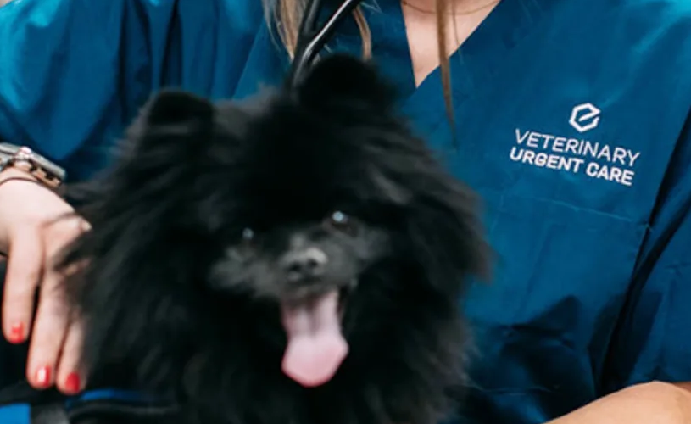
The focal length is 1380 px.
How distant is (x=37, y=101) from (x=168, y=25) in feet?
0.42

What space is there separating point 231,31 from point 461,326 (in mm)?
364

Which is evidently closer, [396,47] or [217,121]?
[217,121]

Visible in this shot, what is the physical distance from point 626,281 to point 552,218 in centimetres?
8

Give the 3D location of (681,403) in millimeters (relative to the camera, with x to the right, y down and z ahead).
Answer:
(277, 158, 1126)

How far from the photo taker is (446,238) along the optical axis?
962mm

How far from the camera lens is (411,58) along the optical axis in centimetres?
120

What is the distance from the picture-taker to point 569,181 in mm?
1126

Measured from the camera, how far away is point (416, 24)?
4.00 ft

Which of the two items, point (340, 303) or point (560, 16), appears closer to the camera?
point (340, 303)

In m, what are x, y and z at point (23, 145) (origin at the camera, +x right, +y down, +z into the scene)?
(-0.28, -0.06, 1.21)

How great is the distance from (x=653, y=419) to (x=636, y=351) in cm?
8

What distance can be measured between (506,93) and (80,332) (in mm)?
420

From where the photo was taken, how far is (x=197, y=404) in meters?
0.92

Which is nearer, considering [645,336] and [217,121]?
[217,121]

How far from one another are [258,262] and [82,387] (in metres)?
0.16

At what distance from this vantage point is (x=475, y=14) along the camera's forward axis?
4.00 feet

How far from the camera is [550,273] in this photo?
111cm

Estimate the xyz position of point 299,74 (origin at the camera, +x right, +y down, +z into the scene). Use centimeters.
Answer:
(-3, -11, 106)

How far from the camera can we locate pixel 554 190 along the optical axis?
3.69 ft

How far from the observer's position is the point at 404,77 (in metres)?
1.19
